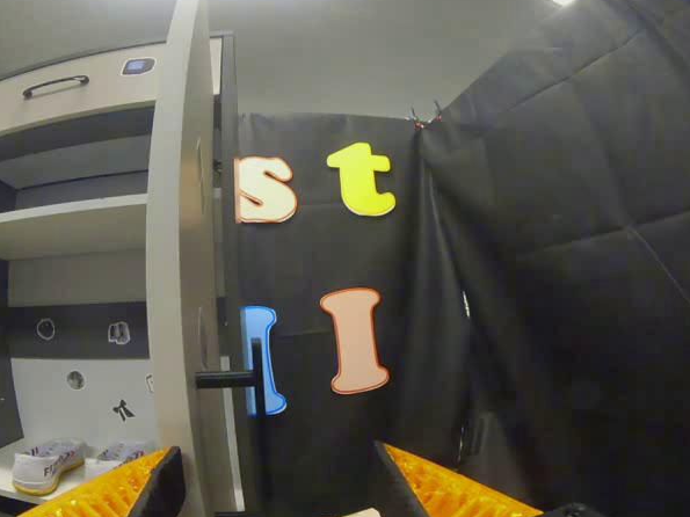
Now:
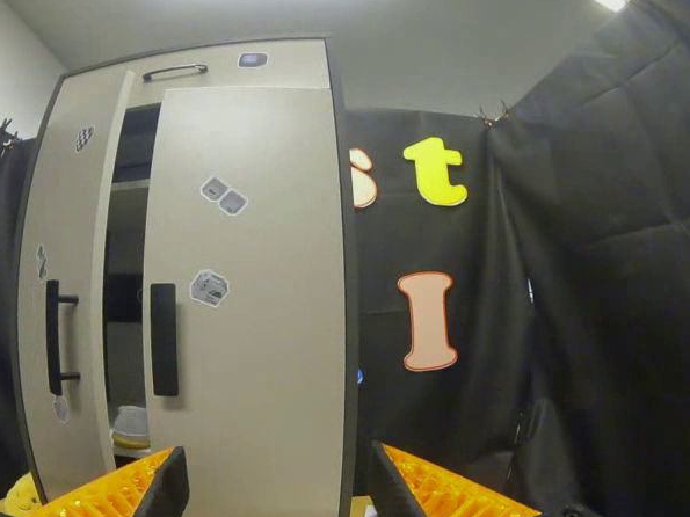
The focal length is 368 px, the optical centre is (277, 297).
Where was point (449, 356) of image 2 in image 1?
[380, 376]
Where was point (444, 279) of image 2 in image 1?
[371, 296]
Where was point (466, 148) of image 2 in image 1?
[396, 153]
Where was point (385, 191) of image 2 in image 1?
[306, 203]
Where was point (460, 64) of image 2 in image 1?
[394, 66]
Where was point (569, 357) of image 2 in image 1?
[512, 374]
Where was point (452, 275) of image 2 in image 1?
[380, 291]
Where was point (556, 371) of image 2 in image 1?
[497, 388]
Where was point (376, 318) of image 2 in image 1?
[296, 340]
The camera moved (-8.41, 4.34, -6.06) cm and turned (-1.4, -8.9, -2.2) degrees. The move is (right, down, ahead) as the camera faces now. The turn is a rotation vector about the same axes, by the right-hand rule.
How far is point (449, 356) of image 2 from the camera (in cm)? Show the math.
Same point in image 1: (380, 376)
Lens distortion: too large to triangulate
Depth by eye ≈ 98.8 cm
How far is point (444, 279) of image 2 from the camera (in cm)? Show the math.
Same point in image 1: (371, 296)
Lens distortion: too large to triangulate
Depth by eye ≈ 101.8 cm
